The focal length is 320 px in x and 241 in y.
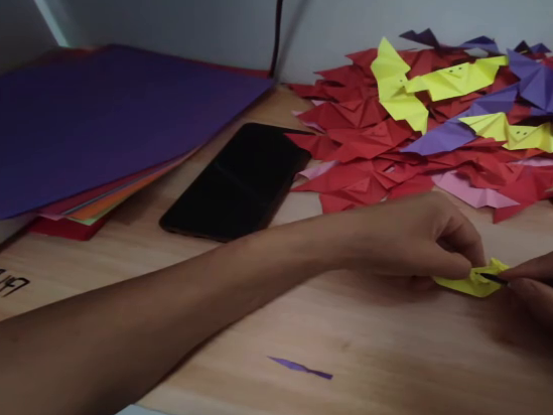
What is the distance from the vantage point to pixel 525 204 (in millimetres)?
226

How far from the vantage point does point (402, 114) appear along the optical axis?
0.269 metres

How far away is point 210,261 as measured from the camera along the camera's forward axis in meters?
0.167

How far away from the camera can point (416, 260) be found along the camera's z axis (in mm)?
156

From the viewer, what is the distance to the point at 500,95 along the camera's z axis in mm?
233

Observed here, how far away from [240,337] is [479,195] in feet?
0.772

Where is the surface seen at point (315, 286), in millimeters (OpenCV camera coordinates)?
(26, 74, 221)

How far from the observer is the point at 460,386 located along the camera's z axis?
0.504 feet

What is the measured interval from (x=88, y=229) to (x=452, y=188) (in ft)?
0.963

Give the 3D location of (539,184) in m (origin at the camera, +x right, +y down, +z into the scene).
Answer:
(0.221, -0.030, 0.229)

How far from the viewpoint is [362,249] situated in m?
0.155

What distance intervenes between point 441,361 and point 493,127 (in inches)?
9.65

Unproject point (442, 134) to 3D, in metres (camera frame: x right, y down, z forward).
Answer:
(0.135, -0.080, 0.249)

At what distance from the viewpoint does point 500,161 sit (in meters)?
0.246

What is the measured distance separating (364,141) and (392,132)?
0.030m

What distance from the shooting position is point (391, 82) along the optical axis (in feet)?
0.904
